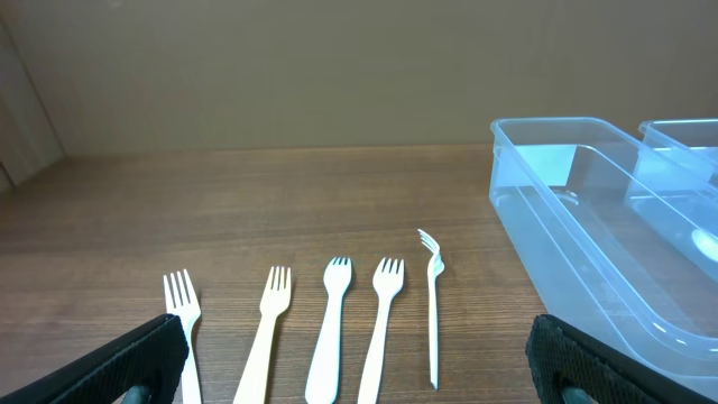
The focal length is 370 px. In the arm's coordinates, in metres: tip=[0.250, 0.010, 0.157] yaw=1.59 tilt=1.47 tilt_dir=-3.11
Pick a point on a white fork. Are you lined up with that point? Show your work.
White fork: pixel (187, 312)
Where the gripper would land if lowered vertically: below the image
Gap right in the image ≈ -0.158 m
Gap up in the image ≈ 0.156 m
Image right, in the arm's axes = (cos(yaw), sin(yaw)) = (cos(1.59), sin(1.59)) = (-0.019, 1.000)
Image up, in the arm's axes = (-sin(yaw), cos(yaw)) = (-1.000, -0.019)
Move = gap right * image right + gap up * image up = -0.158 * (-0.019, 1.000) + 0.156 * (-1.000, -0.019) = (-0.153, -0.161) m
New position = tip + move = (0.250, 0.010) + (-0.153, -0.161) = (0.097, -0.151) m
Length of the move = sqrt((-0.153)^2 + (-0.161)^2) = 0.222 m
Lined up (within 0.02 m)? 0.222 >= 0.02, so no
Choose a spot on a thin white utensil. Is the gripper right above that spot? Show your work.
Thin white utensil: pixel (322, 382)
Where the gripper would land if lowered vertically: below the image
Gap right in the image ≈ -0.031 m
Gap up in the image ≈ 0.090 m
Image right, in the arm's axes = (cos(yaw), sin(yaw)) = (cos(1.59), sin(1.59)) = (-0.019, 1.000)
Image up, in the arm's axes = (-sin(yaw), cos(yaw)) = (-1.000, -0.019)
Move = gap right * image right + gap up * image up = -0.031 * (-0.019, 1.000) + 0.090 * (-1.000, -0.019) = (-0.089, -0.033) m
New position = tip + move = (0.250, 0.010) + (-0.089, -0.033) = (0.161, -0.023) m
Length of the move = sqrt((-0.089)^2 + (-0.033)^2) = 0.095 m
Lined up (within 0.02 m)? 0.095 >= 0.02, so no
